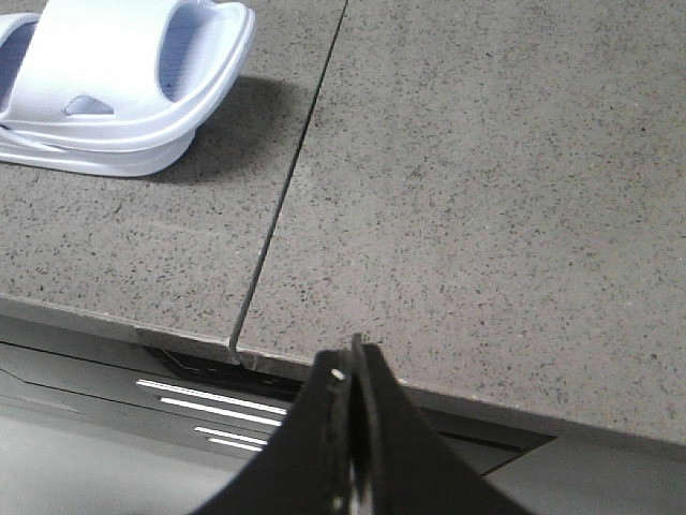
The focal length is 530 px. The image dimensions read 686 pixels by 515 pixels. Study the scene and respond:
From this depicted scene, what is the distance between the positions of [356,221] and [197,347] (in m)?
0.124

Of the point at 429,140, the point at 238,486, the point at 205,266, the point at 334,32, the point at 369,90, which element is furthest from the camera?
the point at 334,32

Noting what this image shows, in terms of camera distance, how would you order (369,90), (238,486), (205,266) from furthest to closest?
1. (369,90)
2. (205,266)
3. (238,486)

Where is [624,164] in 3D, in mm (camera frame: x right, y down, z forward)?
(194, -55, 362)

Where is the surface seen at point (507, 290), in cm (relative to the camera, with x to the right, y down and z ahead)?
(10.0, 2.7, 31.6)

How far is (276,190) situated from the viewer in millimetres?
355

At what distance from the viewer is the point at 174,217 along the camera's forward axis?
1.130ft

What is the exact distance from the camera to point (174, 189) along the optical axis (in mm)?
356

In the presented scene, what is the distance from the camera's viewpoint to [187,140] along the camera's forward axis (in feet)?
1.162

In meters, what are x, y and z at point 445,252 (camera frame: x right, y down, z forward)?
(0.066, 0.005, 0.329)

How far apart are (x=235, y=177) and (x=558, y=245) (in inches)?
8.47

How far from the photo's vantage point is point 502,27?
1.426 ft

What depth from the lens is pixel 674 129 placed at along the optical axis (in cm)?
37.8

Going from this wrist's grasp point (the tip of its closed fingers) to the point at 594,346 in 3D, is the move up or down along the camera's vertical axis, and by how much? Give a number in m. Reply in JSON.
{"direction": "down", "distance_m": 0.025}

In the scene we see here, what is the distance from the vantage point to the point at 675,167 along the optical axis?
1.184ft

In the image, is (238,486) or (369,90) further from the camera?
(369,90)

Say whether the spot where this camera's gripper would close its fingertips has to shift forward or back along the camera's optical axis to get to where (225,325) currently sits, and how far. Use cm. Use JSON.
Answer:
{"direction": "forward", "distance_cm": 19.0}

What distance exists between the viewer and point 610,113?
386mm

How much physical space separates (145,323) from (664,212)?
33.0cm

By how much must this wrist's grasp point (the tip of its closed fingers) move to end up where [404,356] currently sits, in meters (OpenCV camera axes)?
(0.033, 0.031, 0.180)

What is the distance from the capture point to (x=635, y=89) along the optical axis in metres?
0.398

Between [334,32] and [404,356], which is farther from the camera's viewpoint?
[334,32]

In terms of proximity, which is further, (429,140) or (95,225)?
(429,140)

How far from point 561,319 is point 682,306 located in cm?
7.2

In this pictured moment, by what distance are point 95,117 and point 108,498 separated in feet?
2.675

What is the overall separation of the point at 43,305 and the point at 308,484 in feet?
0.987

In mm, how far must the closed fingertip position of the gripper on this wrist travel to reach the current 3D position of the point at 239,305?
206
